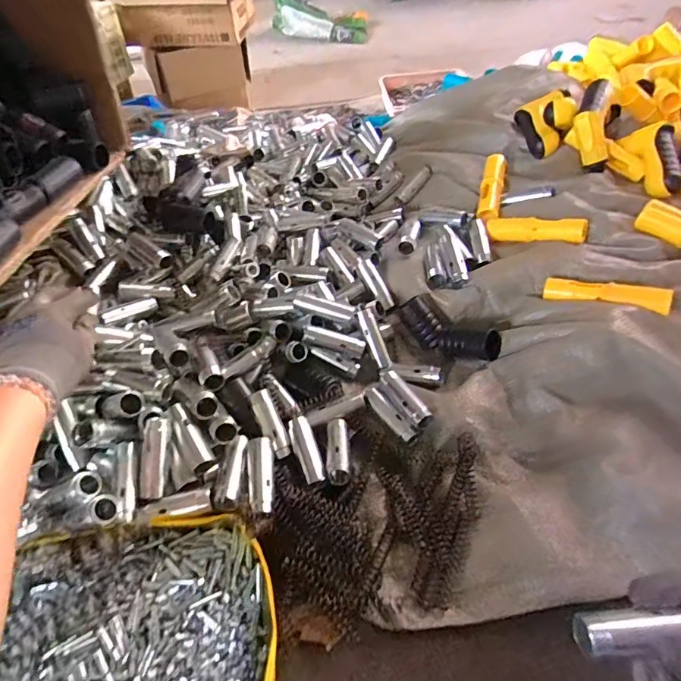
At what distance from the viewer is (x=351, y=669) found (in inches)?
14.43

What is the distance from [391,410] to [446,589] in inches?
6.53

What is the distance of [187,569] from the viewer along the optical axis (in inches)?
15.67

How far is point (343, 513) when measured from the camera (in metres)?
0.43

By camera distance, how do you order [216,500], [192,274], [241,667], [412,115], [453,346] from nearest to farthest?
[241,667] → [216,500] → [453,346] → [192,274] → [412,115]

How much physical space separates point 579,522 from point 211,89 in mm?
2425

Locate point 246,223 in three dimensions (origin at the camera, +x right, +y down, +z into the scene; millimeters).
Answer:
(-140, -174, 688)

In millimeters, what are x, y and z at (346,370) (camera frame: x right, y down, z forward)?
(6, 34, 542)

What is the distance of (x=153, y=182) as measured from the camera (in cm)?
76.7

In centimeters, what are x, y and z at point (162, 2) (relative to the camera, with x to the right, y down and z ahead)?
(-76.4, -144.8, 197.0)

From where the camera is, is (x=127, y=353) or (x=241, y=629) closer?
(x=241, y=629)

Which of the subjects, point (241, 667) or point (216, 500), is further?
point (216, 500)

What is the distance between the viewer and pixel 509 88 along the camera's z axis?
0.84 meters

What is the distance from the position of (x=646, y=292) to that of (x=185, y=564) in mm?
525

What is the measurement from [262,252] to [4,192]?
296mm

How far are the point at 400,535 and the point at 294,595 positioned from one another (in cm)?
10.3

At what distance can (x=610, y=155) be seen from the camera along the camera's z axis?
0.68 m

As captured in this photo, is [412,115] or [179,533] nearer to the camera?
[179,533]

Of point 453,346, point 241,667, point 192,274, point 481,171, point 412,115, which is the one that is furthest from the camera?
point 412,115

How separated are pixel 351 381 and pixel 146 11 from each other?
2.23 metres

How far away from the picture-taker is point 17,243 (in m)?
0.49

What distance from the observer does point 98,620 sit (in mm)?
361

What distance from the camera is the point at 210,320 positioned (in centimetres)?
54.1
